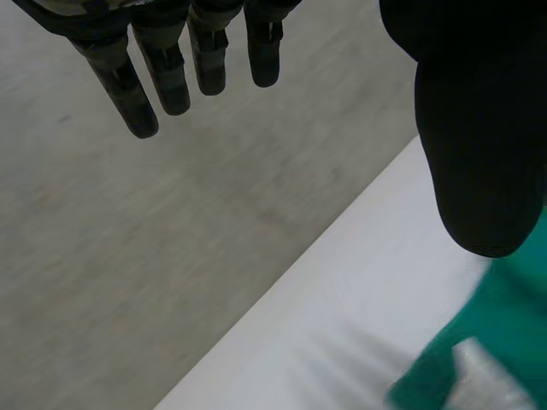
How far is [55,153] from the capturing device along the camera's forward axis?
58.2 cm

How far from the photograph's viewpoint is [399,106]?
0.80 m

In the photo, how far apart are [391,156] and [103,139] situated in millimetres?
612

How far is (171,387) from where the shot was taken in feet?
2.00

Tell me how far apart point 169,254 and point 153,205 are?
0.319 ft

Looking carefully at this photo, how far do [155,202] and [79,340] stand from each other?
27.1cm

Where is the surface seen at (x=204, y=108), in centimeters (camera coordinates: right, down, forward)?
(-13.8, -19.8, 66.5)

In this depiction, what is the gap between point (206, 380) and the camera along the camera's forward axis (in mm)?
530

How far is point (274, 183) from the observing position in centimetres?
69.7

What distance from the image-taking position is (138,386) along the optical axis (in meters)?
0.59

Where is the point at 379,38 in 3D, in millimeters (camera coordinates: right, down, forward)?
(251, -408, 799)

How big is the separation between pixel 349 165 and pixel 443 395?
1.870ft

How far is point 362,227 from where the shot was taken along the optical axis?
0.57 meters

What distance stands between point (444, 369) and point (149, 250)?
1.688ft

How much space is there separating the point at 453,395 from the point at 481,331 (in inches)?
2.13

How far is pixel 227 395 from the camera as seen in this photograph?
1.436ft

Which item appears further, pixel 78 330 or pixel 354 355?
pixel 78 330

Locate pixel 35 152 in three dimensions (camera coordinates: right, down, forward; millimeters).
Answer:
(-412, -96, 573)

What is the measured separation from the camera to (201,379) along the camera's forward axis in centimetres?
54.8

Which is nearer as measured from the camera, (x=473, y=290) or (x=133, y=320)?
(x=473, y=290)

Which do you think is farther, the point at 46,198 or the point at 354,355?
the point at 46,198
